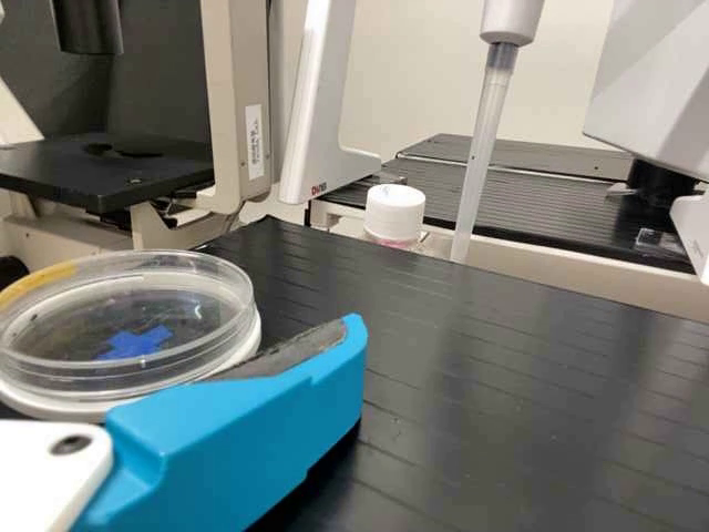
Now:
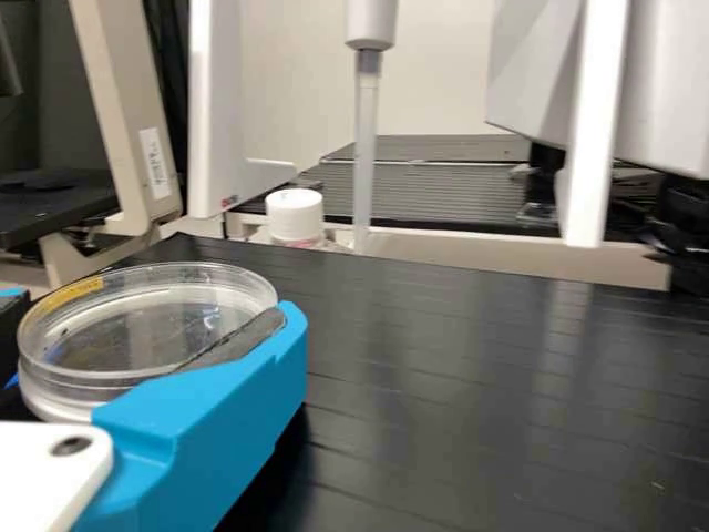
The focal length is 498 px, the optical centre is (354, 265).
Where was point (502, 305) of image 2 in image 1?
[643, 345]
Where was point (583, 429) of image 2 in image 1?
out of view
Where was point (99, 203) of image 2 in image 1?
[194, 176]
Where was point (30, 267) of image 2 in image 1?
[111, 232]
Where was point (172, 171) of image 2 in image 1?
[267, 151]
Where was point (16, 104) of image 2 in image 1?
[95, 64]
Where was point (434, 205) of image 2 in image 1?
[533, 218]
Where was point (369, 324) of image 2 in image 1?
[496, 347]
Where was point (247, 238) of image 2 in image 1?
[329, 229]
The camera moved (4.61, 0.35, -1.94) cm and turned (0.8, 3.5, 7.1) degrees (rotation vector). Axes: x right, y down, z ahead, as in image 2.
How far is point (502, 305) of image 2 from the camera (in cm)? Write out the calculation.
Match in image 1: (643, 345)
Lens distortion: small
Without the rotation = (643, 345) rotated by (-0.8, -3.5, -7.1) degrees = (612, 316)
Shift in x = 612 - 502 = 110 px
Pixels from centre = 612 - 354 = 258 px
Depth = (focal length · move right - pixels from centre · move ahead) / shift = (498 · 4.61 - 258 · (-1.94)) / 110 = (2295.78 - (-500.52)) / 110 = 2796.3 / 110 = 25.4 cm
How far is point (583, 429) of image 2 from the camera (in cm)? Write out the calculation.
Match in image 1: out of view, so can't triangulate
Depth ≈ 16.8 cm
